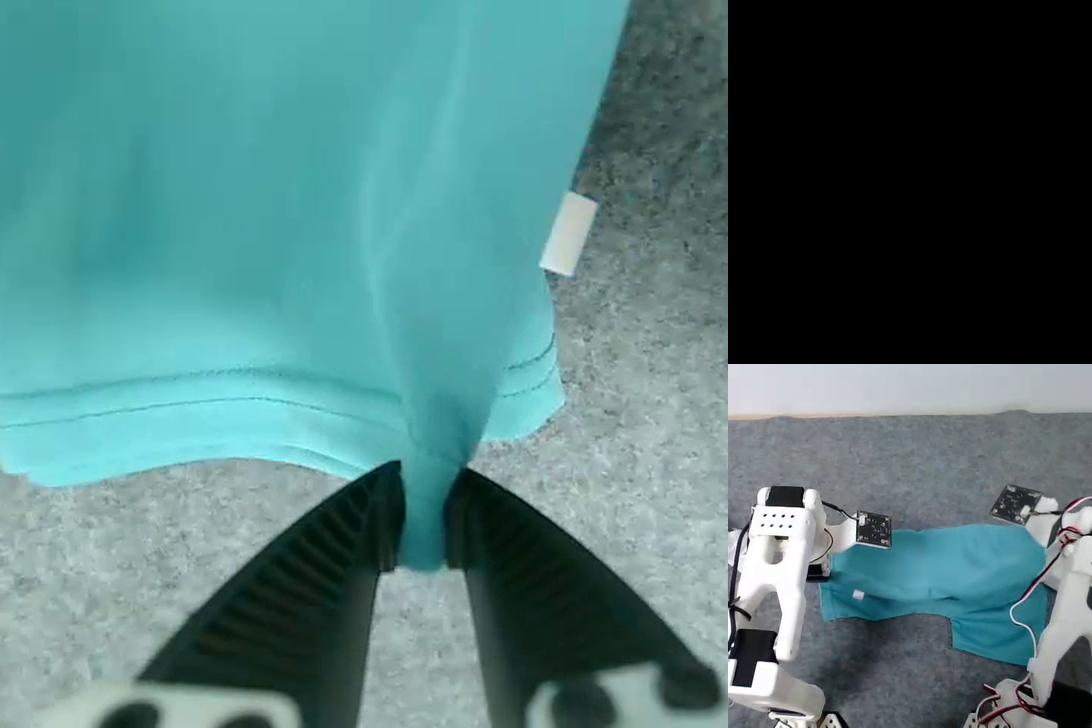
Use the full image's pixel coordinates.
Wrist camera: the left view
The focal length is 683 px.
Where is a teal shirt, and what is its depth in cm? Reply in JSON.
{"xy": [257, 199], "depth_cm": 14.6}
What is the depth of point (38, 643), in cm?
19.9
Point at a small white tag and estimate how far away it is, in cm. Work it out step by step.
Position in the image: (569, 234)
Opposite edges: (554, 272), (583, 197)
Size in the image = sqrt((583 - 554)**2 + (272 - 197)**2) = 80 px
Actual size ~ 1.9 cm
Distance = focal length * actual size / size in the image = 683 * 1.9 / 80 = 16.2 cm
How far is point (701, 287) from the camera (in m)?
0.179
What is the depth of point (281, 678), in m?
0.081
